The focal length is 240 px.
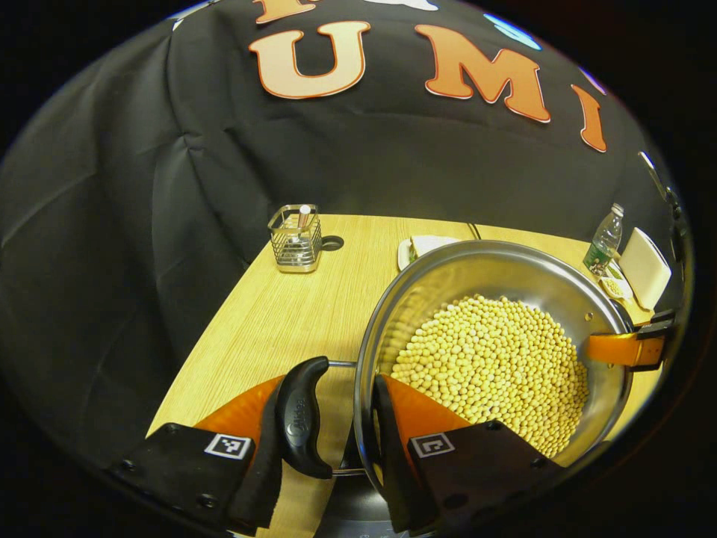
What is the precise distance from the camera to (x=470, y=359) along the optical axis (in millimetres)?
177

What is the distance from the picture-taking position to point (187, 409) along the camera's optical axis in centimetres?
22.8

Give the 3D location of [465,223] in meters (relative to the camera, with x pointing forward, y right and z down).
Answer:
(0.604, 0.299, -0.139)

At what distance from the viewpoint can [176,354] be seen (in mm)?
556

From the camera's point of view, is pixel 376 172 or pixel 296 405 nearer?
pixel 296 405

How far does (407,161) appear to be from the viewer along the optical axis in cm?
51.4

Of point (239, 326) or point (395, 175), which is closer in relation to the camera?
point (239, 326)

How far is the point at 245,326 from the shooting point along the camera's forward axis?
0.37 m

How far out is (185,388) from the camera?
0.846 feet

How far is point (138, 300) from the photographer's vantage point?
42.8cm

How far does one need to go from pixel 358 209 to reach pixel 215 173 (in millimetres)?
441

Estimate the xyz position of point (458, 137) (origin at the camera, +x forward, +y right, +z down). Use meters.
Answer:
(0.446, 0.246, -0.342)

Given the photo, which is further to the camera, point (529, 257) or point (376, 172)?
point (376, 172)

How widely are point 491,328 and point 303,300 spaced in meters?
0.32

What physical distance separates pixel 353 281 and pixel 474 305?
27.2 centimetres

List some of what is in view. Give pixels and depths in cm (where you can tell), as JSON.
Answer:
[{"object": "steel pot", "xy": [491, 261], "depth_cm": 20.5}, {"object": "wire basket", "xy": [296, 240]}, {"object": "cooktop", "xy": [350, 515]}]

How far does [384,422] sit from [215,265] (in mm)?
778

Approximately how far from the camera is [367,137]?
485 mm
